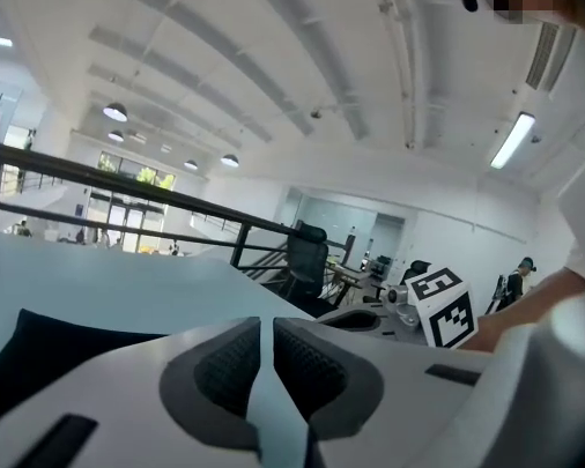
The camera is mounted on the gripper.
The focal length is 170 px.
Question: Distance of the spot at pixel (343, 109) from the lens?
[a] 20 feet
[b] 80 feet
[c] 40 feet
[d] 10 feet
Answer: d

Question: If you measured straight from the spot at pixel (343, 109) to the spot at pixel (320, 254) with a ruler, what would you get?
[a] 14 feet
[b] 29 feet
[c] 20 feet
[d] 10 feet
Answer: d

Question: Distance from the spot at pixel (200, 220) to the spot at pixel (413, 284)?
[a] 86 feet
[b] 26 feet
[c] 157 feet
[d] 47 feet
Answer: b

Question: Using depth, how far is the spot at pixel (253, 118) from the spot at pixel (182, 268)?
[a] 18 feet
[b] 34 feet
[c] 5 feet
[d] 9 feet
Answer: a

Question: i need the depth for the spot at pixel (182, 268)
[a] 3 feet
[b] 2 feet
Answer: b

